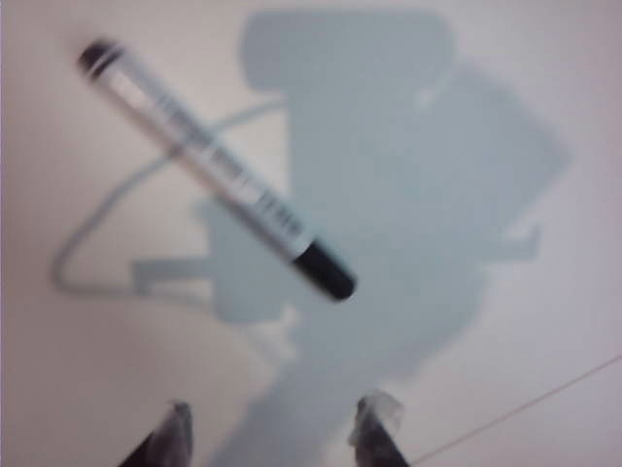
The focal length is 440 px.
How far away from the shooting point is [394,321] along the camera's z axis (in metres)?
0.231

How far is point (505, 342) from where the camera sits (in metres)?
0.245

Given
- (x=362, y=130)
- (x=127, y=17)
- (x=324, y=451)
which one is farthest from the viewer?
(x=324, y=451)

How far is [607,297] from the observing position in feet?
0.796

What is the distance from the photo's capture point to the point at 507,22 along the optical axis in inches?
7.37

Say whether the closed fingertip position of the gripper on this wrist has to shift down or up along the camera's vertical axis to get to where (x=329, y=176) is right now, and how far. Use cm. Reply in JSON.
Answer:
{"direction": "up", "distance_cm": 6.2}

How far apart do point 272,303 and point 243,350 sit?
0.031 metres

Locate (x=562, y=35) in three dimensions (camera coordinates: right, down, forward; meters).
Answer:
(0.106, -0.085, 0.192)

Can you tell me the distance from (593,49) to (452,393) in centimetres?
18.8

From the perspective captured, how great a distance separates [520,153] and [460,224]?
4.2 centimetres

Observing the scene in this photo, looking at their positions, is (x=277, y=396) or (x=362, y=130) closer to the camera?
(x=362, y=130)

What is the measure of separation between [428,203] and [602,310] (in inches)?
4.90

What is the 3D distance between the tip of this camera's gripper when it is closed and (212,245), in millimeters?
119

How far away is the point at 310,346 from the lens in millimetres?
230

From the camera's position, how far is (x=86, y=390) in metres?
0.222

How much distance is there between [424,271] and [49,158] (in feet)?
0.578

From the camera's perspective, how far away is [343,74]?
186 mm

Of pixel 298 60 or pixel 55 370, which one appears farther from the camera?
pixel 55 370

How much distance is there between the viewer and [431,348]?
240mm

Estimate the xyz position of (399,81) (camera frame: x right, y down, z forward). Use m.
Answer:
(0.036, -0.064, 0.189)

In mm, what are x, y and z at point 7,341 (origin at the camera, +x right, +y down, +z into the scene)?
(-145, 51, 207)

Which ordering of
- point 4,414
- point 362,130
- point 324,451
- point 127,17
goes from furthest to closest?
point 324,451
point 4,414
point 362,130
point 127,17

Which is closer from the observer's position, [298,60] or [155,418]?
[298,60]

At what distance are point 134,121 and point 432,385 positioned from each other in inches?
8.01

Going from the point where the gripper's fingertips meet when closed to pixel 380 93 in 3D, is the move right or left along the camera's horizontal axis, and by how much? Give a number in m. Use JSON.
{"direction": "right", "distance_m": 0.036}

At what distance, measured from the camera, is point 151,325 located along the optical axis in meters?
0.214

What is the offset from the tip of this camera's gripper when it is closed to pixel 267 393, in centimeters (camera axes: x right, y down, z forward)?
(-1.7, 4.9, 14.1)
